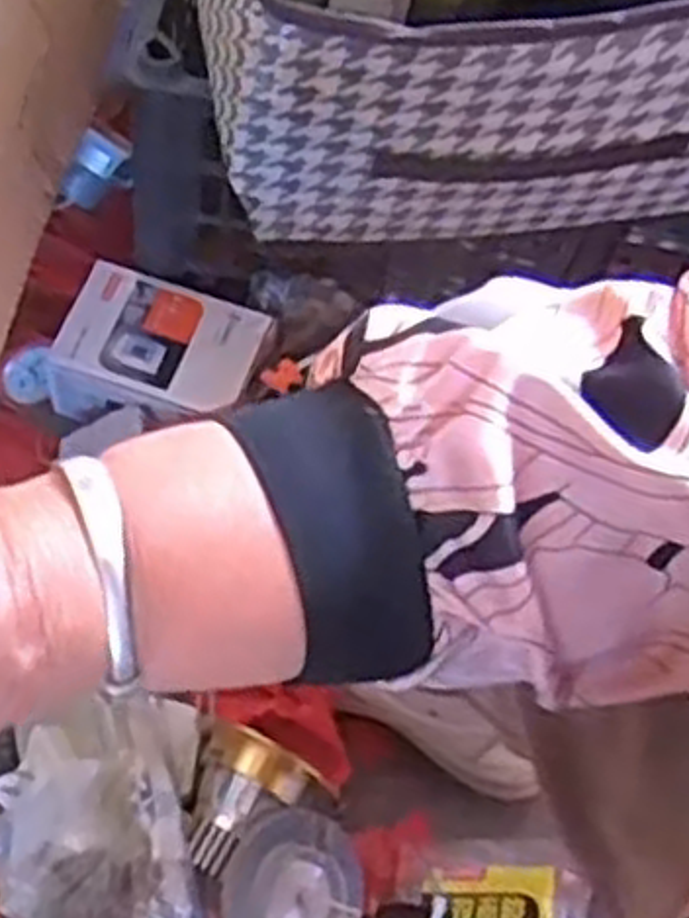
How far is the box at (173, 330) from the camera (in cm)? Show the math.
Endpoints: (65, 318), (251, 379)
Actual size ≈ 14.2 cm
Size in the image = √((251 − 65)² + (379 − 318)²) = 196 px
Focal length ≈ 1260 px
Depth = focal length × actual size / size in the image = 1260 × 14.2 / 196 = 91.3 cm
